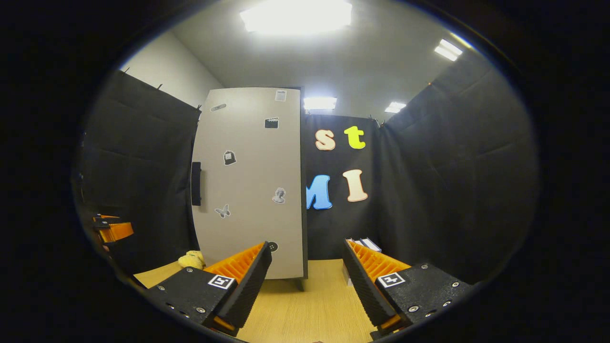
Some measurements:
Prompt: Say which is nearer to the lens: the surface at (350,165) or the surface at (300,125).
Response: the surface at (300,125)

Prompt: how far away is the surface at (265,140) from the camera in this shot
Report lengths in centimetres.
Response: about 43.9 centimeters

Prompt: what depth is the surface at (250,178) at
Report lengths in centimetres.
Response: about 41.9 centimeters

